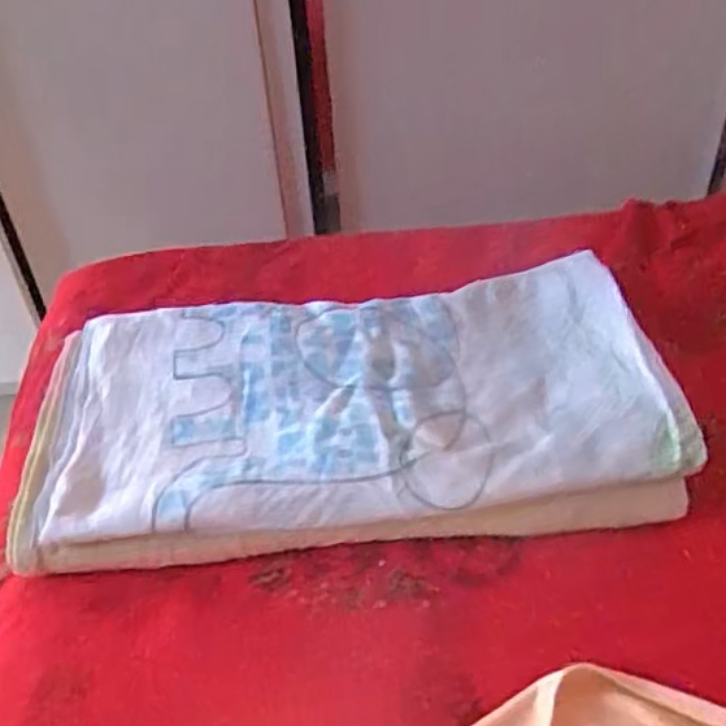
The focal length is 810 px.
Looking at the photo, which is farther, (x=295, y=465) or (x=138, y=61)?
(x=138, y=61)

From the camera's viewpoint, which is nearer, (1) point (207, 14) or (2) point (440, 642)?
(2) point (440, 642)

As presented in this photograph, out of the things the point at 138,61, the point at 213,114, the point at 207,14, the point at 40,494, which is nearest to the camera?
the point at 40,494

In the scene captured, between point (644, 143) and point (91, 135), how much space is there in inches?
33.62

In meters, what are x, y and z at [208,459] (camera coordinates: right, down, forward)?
(-0.113, 0.070, 0.590)

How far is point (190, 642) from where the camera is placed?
54.7cm

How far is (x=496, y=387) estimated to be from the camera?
62.2cm

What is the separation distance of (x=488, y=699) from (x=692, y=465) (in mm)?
202

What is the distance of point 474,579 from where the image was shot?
0.558m

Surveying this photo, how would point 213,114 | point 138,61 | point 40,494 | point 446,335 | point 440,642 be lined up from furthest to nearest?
point 213,114 → point 138,61 → point 446,335 → point 40,494 → point 440,642

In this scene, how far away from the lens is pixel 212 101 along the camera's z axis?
1112 mm

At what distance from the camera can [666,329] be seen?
0.727 m

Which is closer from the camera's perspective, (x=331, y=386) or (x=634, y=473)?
(x=634, y=473)

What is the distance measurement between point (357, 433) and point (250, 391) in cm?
10.4

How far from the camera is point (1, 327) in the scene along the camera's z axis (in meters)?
1.397

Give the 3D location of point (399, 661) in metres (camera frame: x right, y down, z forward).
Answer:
(0.023, 0.189, 0.521)

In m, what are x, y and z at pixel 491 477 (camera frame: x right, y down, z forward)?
(0.086, 0.076, 0.548)

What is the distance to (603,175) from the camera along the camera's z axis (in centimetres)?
119.7

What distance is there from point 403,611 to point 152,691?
17.0cm

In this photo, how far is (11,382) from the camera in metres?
1.434

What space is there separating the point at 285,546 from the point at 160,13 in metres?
0.629

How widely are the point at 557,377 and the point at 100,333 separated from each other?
38.7cm

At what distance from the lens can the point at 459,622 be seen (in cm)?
53.7
